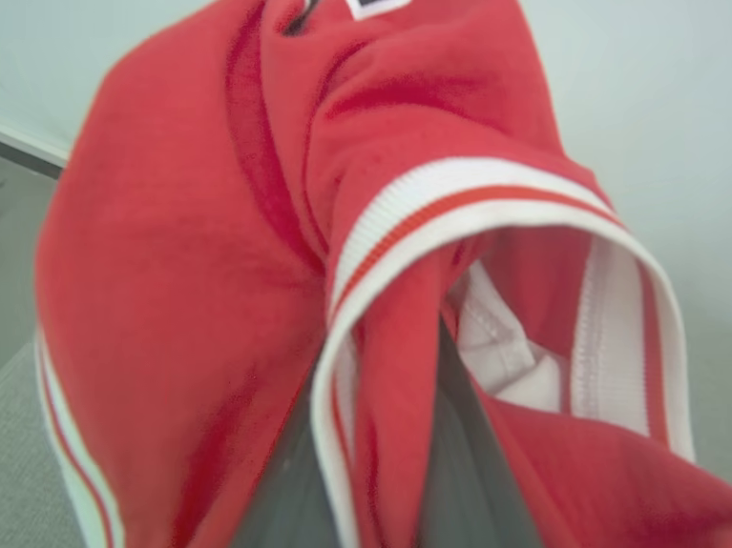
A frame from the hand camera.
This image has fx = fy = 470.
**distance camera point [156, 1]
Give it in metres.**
0.440

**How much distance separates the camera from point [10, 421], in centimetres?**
23.1

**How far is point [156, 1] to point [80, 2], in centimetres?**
9.0

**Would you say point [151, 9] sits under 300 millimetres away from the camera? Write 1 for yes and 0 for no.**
0

